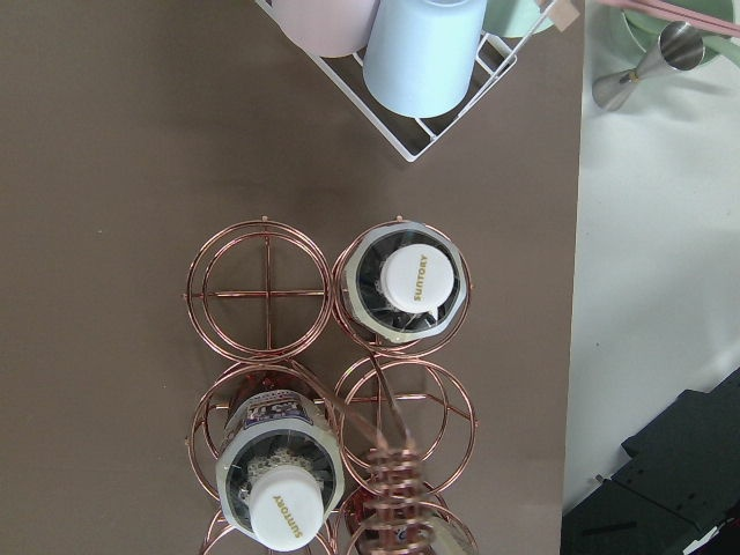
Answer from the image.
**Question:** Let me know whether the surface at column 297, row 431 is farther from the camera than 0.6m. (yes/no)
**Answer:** no

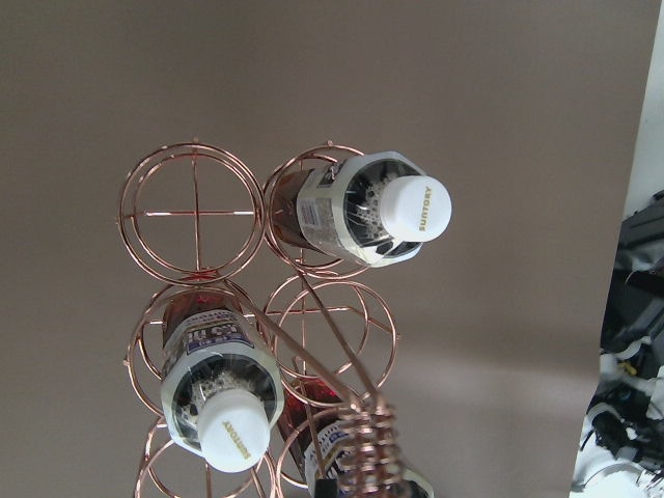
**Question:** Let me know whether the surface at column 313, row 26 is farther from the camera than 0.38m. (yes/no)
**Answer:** yes

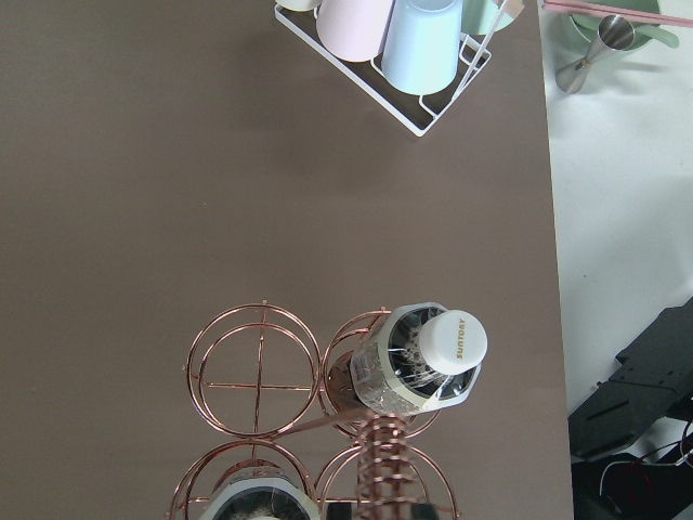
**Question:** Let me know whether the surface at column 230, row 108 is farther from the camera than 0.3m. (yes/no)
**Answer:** yes

